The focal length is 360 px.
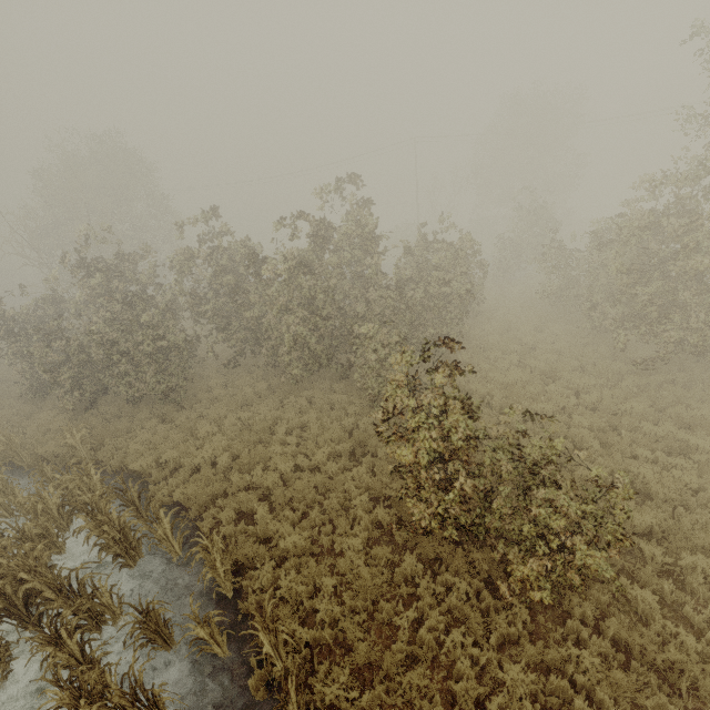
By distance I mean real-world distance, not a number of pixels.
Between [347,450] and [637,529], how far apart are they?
6.97m

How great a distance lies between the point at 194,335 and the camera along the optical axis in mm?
16562

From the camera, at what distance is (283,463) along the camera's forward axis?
10.1 m

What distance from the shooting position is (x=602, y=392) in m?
11.7

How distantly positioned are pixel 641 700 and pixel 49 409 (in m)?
20.7

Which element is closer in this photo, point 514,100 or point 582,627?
point 582,627

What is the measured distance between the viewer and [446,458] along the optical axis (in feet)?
20.6

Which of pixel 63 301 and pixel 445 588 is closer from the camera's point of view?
pixel 445 588

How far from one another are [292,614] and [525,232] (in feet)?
81.6

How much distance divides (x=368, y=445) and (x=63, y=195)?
109ft

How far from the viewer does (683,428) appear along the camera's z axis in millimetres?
10109

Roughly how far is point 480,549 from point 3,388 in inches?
950

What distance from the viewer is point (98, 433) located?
12930 mm

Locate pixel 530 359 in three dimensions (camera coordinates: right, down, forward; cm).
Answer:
(683, 19, 1380)

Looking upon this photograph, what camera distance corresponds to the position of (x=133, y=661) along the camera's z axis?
498cm

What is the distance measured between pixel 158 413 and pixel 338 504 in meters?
9.16

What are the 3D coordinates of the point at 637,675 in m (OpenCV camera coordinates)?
(4.29, 4.86, 5.39)

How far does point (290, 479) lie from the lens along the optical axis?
9.98m

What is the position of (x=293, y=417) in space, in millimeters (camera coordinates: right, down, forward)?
(-2130, 2168, 12281)

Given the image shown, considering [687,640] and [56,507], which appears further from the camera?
[56,507]

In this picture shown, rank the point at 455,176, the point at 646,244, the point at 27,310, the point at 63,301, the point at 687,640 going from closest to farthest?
the point at 687,640 < the point at 646,244 < the point at 27,310 < the point at 63,301 < the point at 455,176

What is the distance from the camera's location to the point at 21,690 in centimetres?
650

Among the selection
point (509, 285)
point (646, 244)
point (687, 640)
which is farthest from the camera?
point (509, 285)
